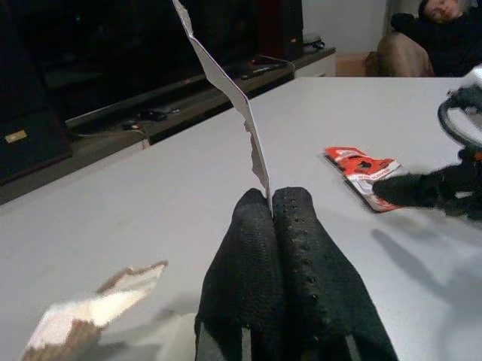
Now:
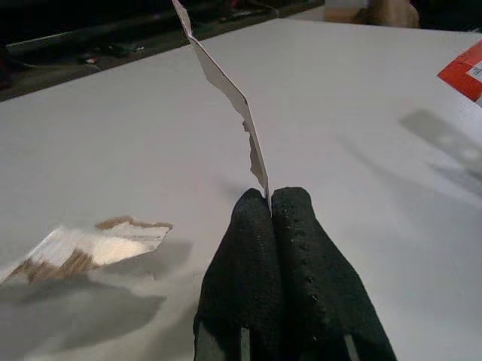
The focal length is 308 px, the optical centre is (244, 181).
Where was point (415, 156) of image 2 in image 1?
hidden
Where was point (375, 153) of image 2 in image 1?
hidden
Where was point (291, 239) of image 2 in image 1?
on the gripper
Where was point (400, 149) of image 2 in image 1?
hidden
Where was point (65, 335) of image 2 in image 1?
out of view
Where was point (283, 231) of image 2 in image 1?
on the gripper
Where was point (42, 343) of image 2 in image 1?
out of view
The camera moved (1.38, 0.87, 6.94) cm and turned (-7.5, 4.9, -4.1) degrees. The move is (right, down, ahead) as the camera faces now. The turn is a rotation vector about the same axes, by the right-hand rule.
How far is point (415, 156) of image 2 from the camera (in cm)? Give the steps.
Same point in image 1: hidden, so can't triangulate
Depth by eye ≈ 28.3 cm
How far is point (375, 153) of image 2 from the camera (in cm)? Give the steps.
Same point in image 1: hidden, so can't triangulate
Depth by eye ≈ 28.8 cm
